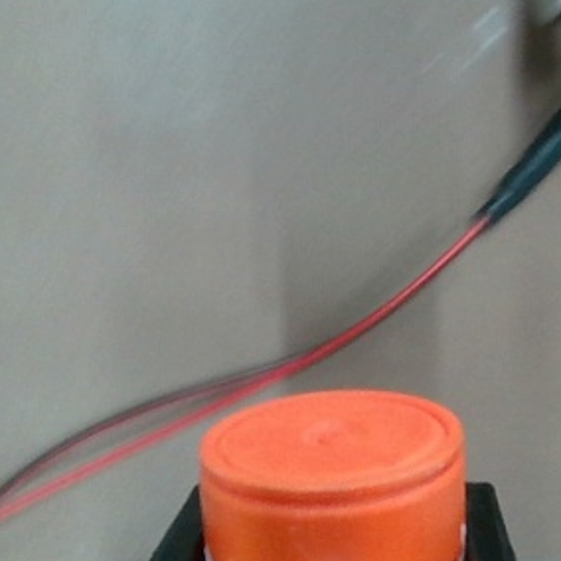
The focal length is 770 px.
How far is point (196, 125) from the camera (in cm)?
22.4
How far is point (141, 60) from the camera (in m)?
0.221
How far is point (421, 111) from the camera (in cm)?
23.5
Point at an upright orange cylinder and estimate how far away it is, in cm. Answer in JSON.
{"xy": [328, 548], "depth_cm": 11.2}
